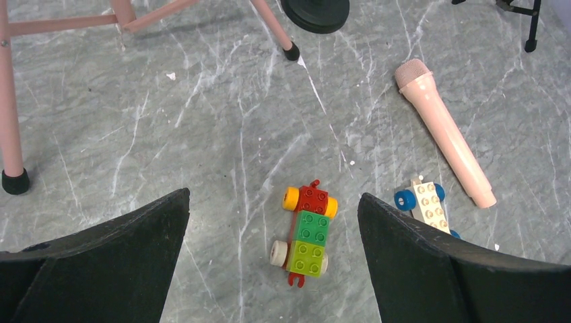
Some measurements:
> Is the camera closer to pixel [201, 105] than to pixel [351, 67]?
yes
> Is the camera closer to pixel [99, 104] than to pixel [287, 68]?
yes
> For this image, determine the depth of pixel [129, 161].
roughly 13 inches
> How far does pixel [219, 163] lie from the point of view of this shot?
roughly 14 inches
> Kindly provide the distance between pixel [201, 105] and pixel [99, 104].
roughly 5 inches
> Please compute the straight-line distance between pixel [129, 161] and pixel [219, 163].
roughly 4 inches
